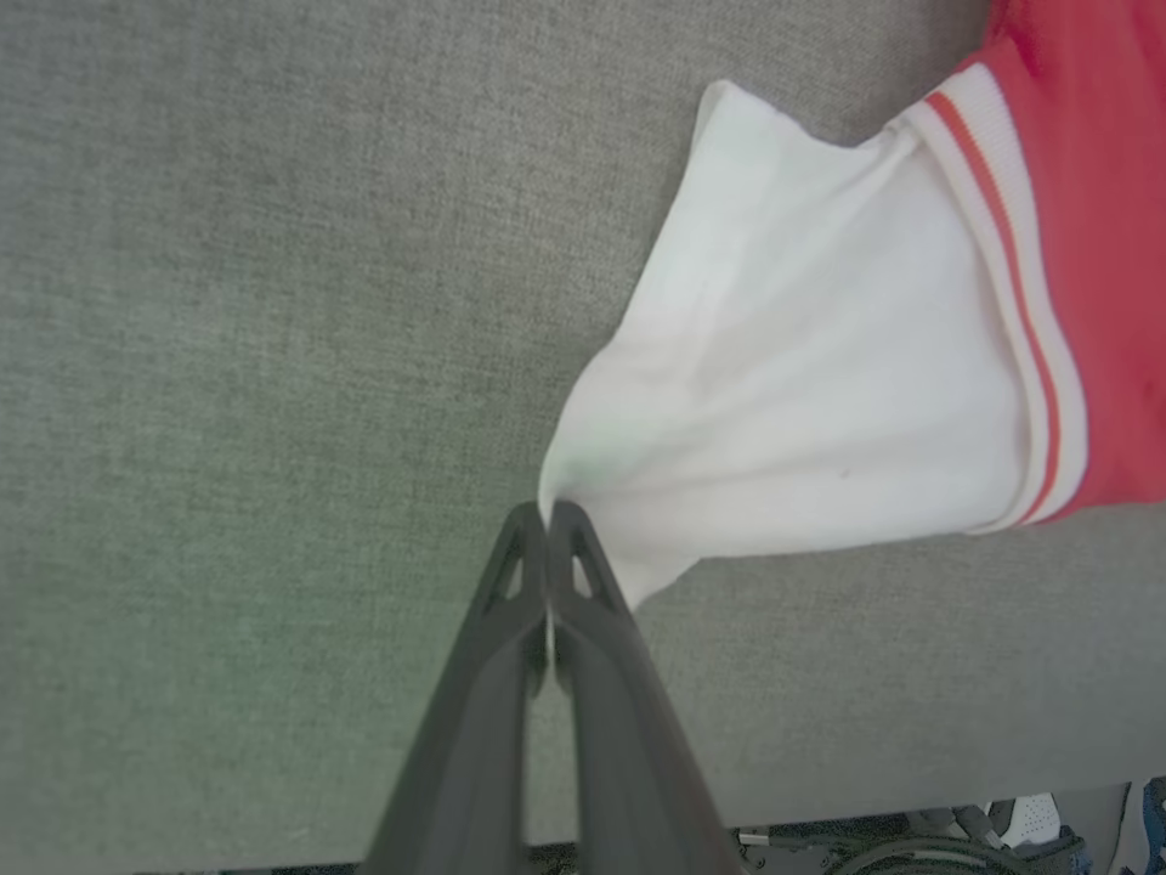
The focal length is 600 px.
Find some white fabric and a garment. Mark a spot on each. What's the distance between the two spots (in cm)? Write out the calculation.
White fabric: at (794, 415), depth ≈ 11.5 cm
Garment: at (978, 329), depth ≈ 12.3 cm
Offset across the image ≈ 4.6 cm
Depth offset = 12.3 - 11.5 = 0.8 cm
Total distance = √(offset across the image² + depth offset²) = √(4.6² + 0.8²) = 4.7 cm
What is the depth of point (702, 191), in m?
0.12
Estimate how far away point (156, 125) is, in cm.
9.3
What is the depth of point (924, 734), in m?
0.17
